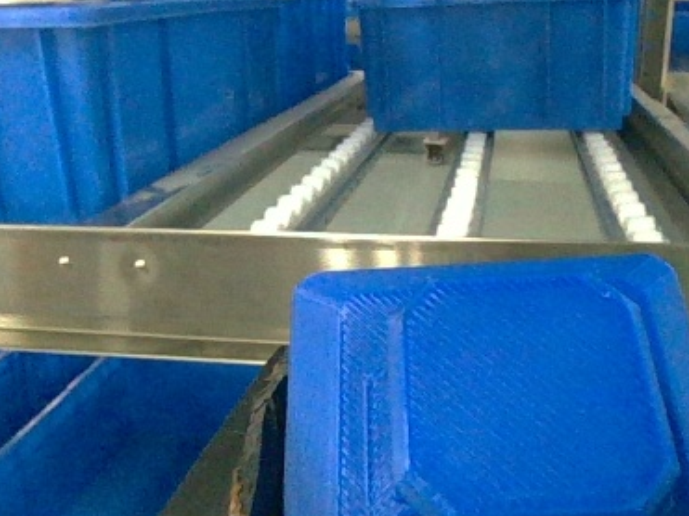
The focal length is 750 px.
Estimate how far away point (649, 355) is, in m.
0.071
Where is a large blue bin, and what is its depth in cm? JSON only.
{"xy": [513, 58], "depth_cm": 90.9}
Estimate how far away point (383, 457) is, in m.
0.067
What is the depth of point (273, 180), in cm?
77.8
